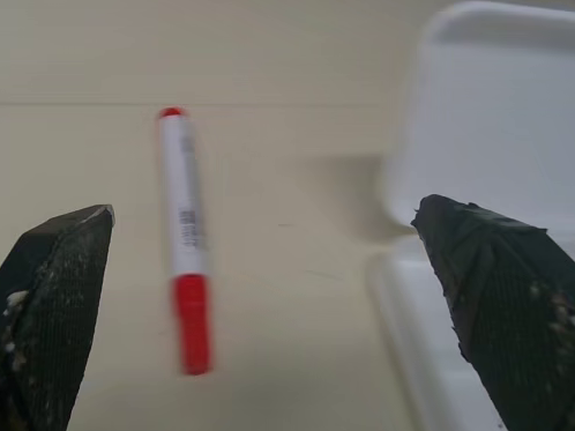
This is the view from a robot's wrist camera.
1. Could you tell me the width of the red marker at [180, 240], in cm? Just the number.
1.6
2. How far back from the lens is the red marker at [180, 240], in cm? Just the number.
20.9
